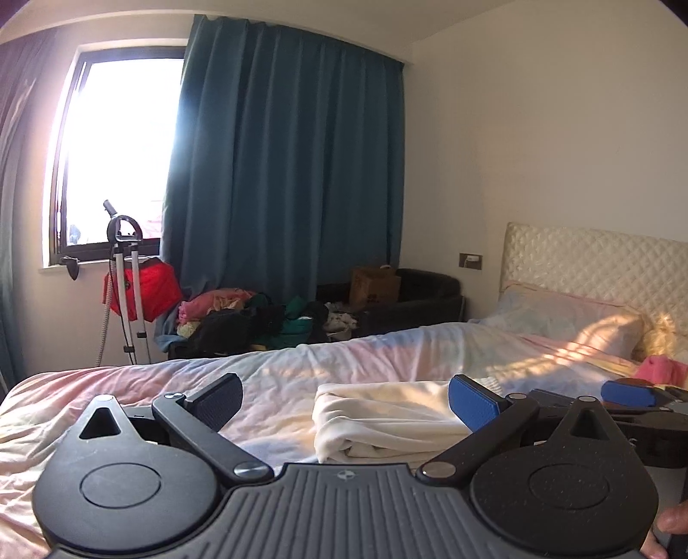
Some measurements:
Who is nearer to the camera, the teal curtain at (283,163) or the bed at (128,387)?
the bed

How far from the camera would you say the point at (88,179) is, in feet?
roughly 5 feet

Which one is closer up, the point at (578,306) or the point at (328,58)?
the point at (578,306)

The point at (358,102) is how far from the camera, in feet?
roughly 6 feet

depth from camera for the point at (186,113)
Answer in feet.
roughly 5 feet

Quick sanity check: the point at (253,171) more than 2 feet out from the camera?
yes

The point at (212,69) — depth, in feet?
roughly 5 feet

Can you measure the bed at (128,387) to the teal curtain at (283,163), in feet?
roughly 5 feet

